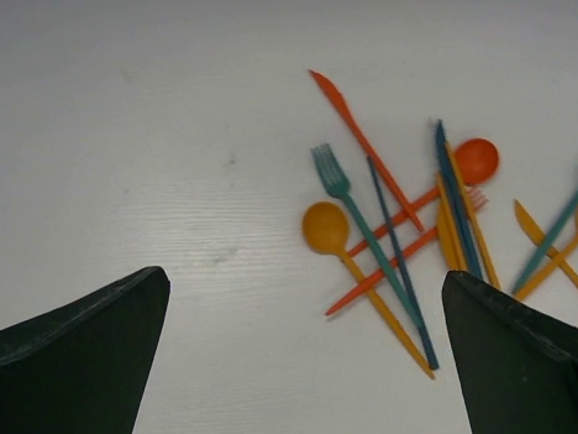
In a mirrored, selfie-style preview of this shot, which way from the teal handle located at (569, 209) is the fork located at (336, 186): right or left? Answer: right
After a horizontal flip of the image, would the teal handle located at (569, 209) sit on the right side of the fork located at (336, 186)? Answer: no
